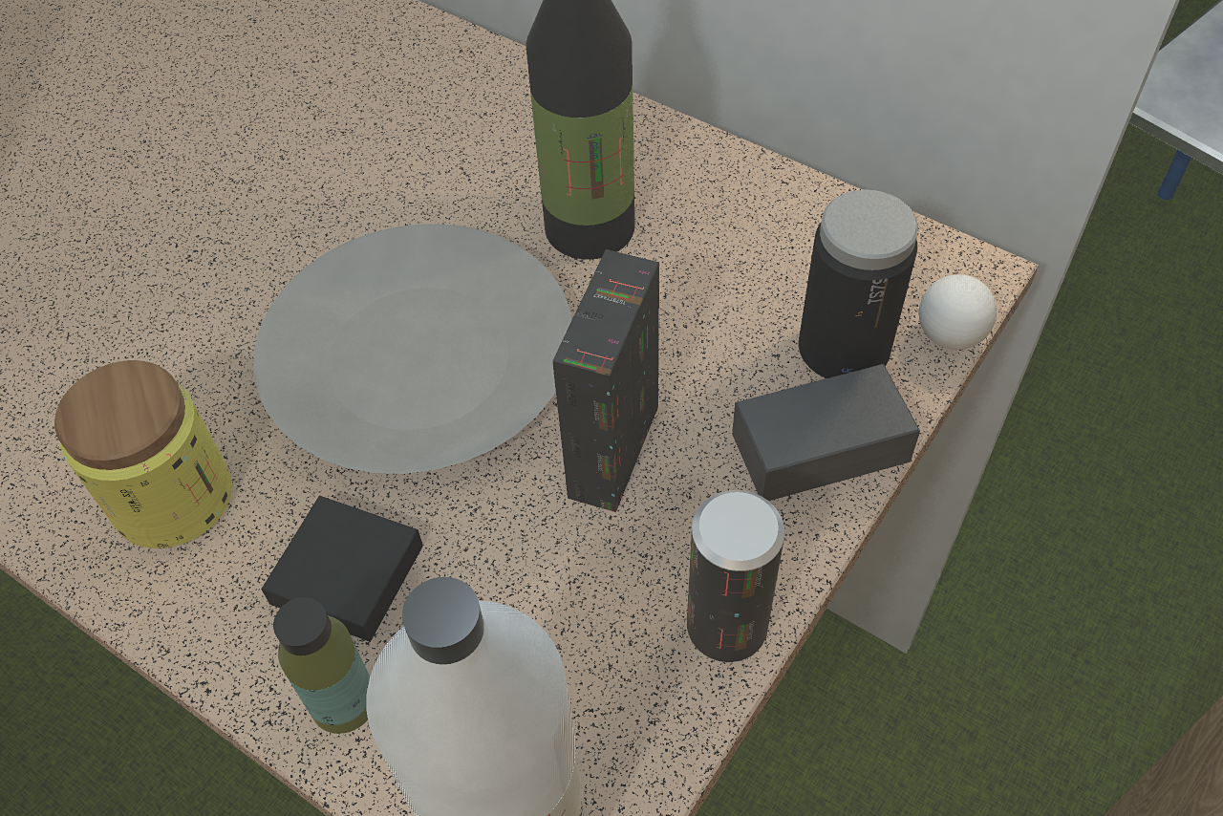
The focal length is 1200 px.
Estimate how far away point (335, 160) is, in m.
1.067
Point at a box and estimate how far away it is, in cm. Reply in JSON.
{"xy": [609, 378], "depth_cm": 72.1}
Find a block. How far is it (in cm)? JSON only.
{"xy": [824, 432], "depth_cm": 83.3}
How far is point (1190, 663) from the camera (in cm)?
173.1
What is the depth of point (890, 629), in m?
1.727
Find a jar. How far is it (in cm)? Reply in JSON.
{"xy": [857, 282], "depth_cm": 81.2}
